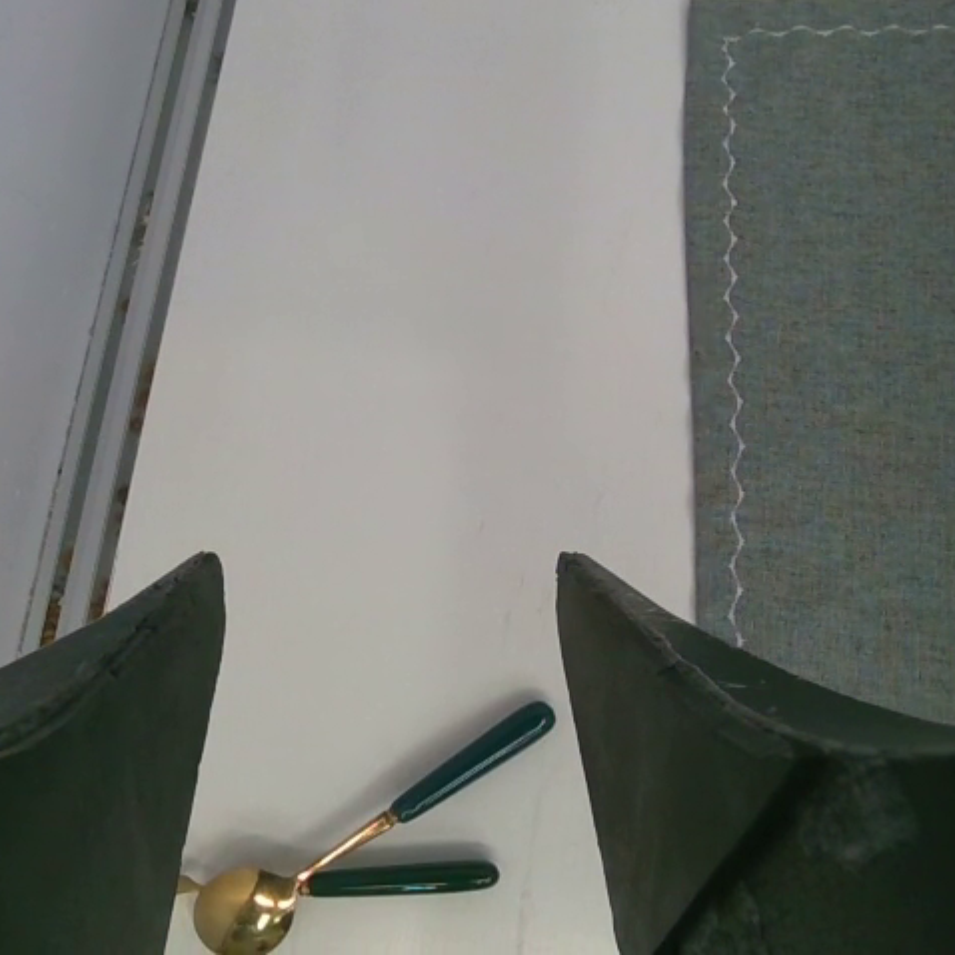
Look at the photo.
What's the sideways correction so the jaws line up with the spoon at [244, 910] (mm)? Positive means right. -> -68
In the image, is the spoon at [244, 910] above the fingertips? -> no
